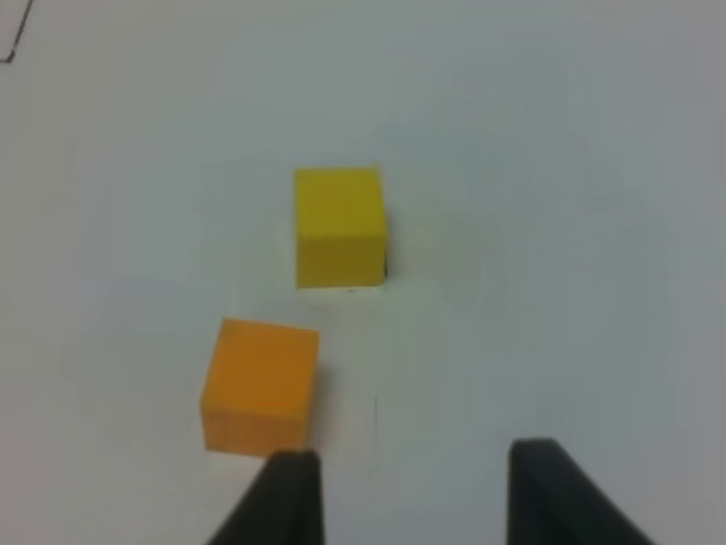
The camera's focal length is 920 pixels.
- Give me the range from the camera to the orange cube at [259, 386]. Report lengths in inches. Return JSON.
- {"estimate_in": 14.0}
- whats closer to the camera the point at [487, 3] or the point at [376, 486]
Return JSON.
- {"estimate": "point at [376, 486]"}
- Is the point at [688, 62] located more distant from the camera compared to the point at [576, 415]? Return JSON.
- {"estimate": true}
- Camera-to-yellow cube at [339, 225] range? Report lengths in inches. Return JSON.
- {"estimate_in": 15.8}
- Relative to the camera, is the point at [149, 181] farther off than the point at [679, 469]? Return JSON.
- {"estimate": true}
- How far back from the lens is the point at [291, 354]? Report lengths in inches. Return JSON.
- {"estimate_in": 14.3}
